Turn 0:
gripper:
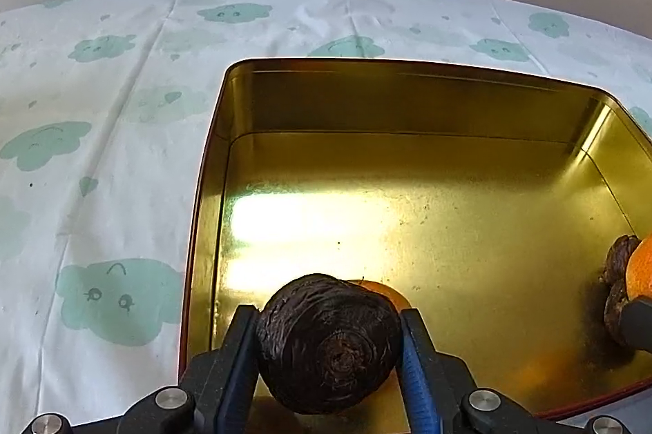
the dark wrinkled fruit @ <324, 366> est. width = 0.037 metres
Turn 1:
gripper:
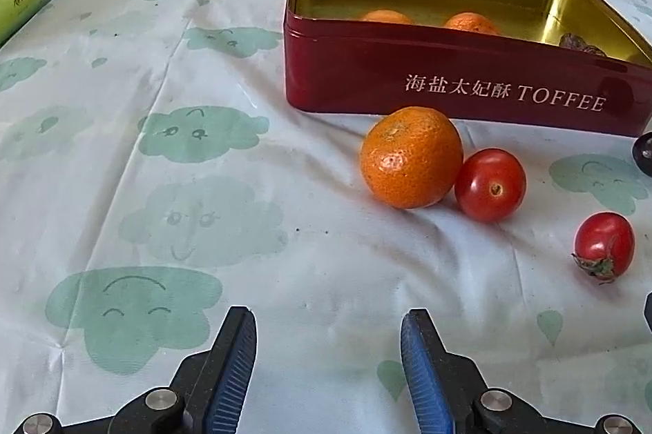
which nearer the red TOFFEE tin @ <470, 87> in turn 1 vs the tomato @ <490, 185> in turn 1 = the tomato
